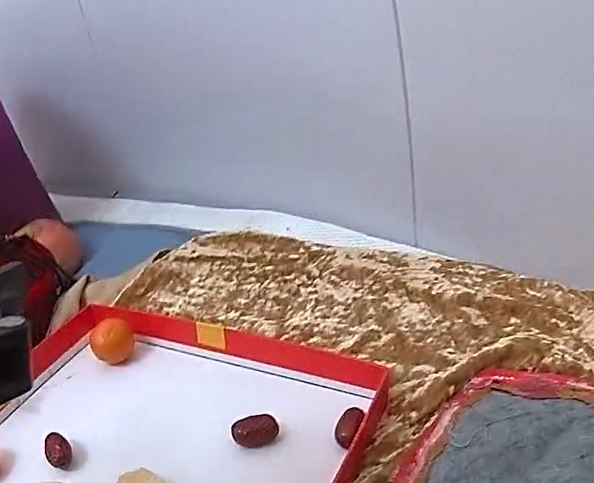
Can you tell how far the spot at pixel (458,74) is from the camera (millimeters)? No need to be exact. 391 millimetres
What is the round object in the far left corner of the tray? An orange fruit
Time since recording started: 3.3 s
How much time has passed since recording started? 3.3 s
In this picture, how far from the camera is the red-rimmed white tray at pixel (283,360) (millimeters)? No need to be exact. 354 millimetres
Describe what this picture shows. A white tray with red sides holds an orange fruit and some dark reddish-brown oval items, with a grey-filled, red-edged object beside it on a golden-brown cloth.
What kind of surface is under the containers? A shiny golden-brown cloth
